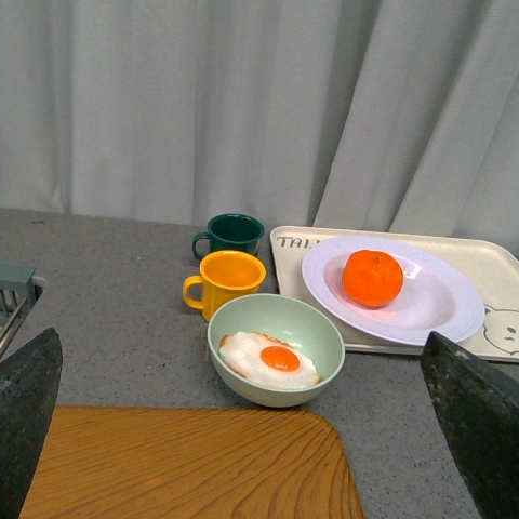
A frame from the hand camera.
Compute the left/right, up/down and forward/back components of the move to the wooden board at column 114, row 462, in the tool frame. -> left: 0.078 meters, then down: 0.246 meters, then forward: 0.147 meters
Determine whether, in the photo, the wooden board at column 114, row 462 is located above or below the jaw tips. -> below
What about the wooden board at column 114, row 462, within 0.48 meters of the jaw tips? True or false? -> true
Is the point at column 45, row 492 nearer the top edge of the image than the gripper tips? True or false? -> false
